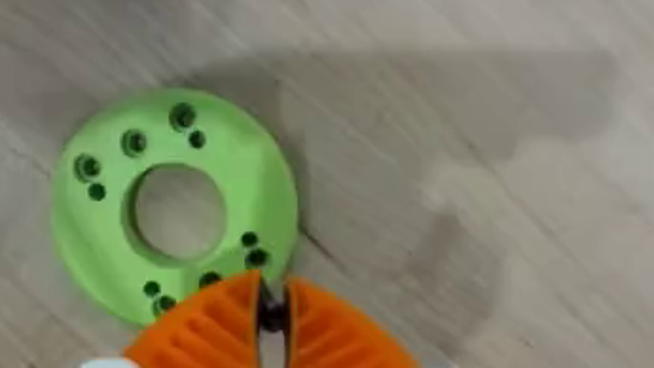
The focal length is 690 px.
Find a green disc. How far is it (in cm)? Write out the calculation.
Pixel: (175, 126)
Endpoints: (55, 238), (284, 164)
Size in the image = √((284 - 55)² + (238 - 164)²) = 241 px
True size ≈ 8.6 cm
Depth = focal length · true size / size in the image = 690 · 8.6 / 241 = 24.6 cm
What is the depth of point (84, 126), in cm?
25.7
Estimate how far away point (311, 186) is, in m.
0.264
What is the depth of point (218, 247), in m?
0.250
